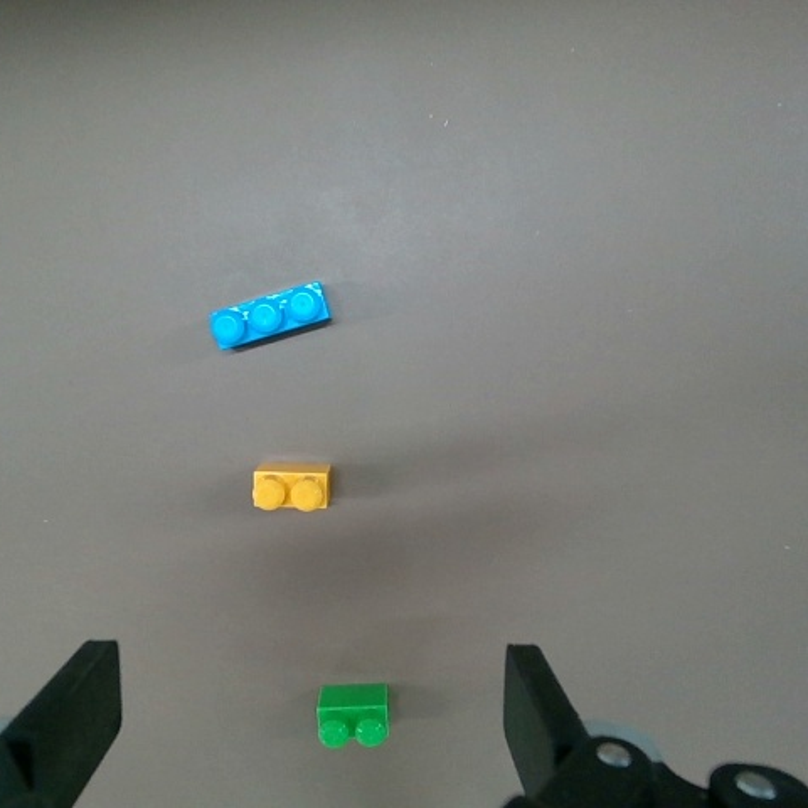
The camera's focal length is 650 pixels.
How far are you from the yellow block? Measure from the fingertips. ~0.380 m.
